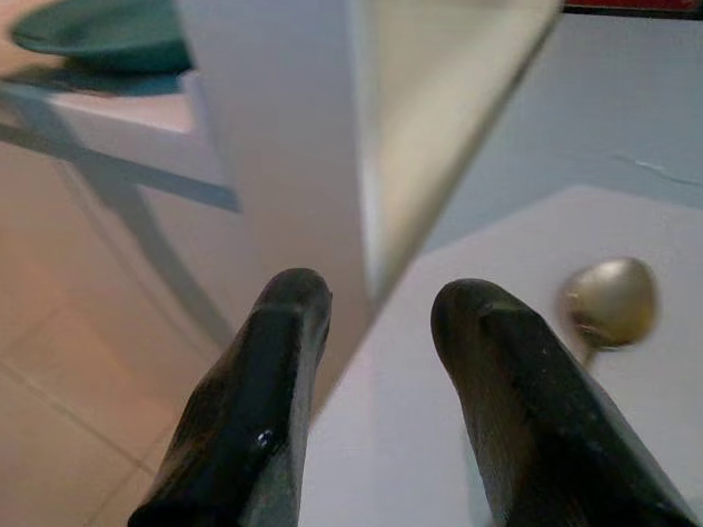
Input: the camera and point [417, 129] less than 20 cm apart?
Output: nope
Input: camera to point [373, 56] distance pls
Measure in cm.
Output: The distance between the lens and point [373, 56] is 19.5 cm.
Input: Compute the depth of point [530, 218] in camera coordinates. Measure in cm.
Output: Measured from the camera, point [530, 218] is 30.3 cm away.
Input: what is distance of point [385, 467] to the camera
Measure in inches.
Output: The z-distance from the camera to point [385, 467] is 7.6 in.
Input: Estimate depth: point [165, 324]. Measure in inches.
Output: The depth of point [165, 324] is 23.5 in.
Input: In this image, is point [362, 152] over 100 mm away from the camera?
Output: yep
